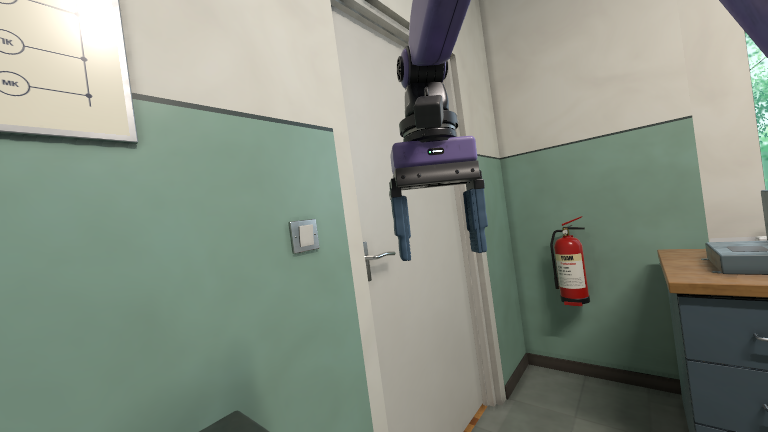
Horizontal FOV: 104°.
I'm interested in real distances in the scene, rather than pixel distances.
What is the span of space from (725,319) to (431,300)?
1016 millimetres

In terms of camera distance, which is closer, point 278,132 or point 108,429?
point 108,429

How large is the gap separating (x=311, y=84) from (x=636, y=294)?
202.3 cm

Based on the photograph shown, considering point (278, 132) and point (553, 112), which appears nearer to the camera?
point (278, 132)

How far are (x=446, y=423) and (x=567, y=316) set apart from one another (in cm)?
107.1

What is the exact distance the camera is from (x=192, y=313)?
0.61 m

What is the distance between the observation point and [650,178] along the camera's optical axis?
5.380 ft

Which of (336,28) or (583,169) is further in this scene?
(583,169)

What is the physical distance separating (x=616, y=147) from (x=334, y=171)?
5.533ft

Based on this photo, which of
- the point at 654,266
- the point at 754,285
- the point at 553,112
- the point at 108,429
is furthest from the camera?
the point at 553,112

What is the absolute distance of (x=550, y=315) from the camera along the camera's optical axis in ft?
6.61

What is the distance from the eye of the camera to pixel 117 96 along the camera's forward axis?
0.55 metres

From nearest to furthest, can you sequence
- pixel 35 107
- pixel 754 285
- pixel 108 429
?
pixel 35 107, pixel 108 429, pixel 754 285

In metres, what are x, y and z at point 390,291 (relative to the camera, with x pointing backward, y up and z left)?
(-1.236, -0.308, -0.027)

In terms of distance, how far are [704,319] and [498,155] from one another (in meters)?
1.37

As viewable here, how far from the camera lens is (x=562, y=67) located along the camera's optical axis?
1852 mm

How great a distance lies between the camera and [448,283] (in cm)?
160.3

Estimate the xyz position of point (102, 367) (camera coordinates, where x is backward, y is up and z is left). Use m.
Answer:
(-0.504, -0.252, 0.468)

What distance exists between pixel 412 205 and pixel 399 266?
30.0 centimetres

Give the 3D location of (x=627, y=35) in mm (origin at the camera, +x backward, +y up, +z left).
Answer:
(-1649, 983, -1326)

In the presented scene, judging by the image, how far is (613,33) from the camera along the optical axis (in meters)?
1.69

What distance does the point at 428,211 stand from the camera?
152.3 centimetres

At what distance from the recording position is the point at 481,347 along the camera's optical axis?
5.742ft
